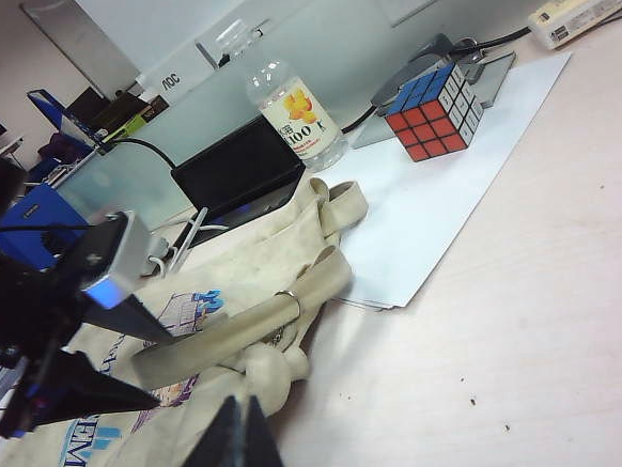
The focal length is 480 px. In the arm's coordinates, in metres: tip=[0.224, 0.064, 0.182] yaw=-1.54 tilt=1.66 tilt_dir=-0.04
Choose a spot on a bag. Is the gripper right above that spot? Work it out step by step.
Bag: pixel (259, 255)
Spot straight below the gripper: below the image
Error right in the image ≈ -0.134 m
Error up in the image ≈ 0.369 m
Image right, in the arm's axes = (cos(yaw), sin(yaw)) = (cos(-1.54), sin(-1.54)) = (0.031, -1.000)
Image up, in the arm's axes = (-sin(yaw), cos(yaw)) = (1.000, 0.031)
Move = error right × image right + error up × image up = -0.134 × (0.031, -1.000) + 0.369 × (1.000, 0.031) = (0.365, 0.145) m
Target = tip + move = (0.224, 0.064) + (0.365, 0.145) = (0.589, 0.209) m
Length of the move = √(0.365² + 0.145²) = 0.393 m
Lined up (within 0.02 m)? 0.393 ≥ 0.02, so no
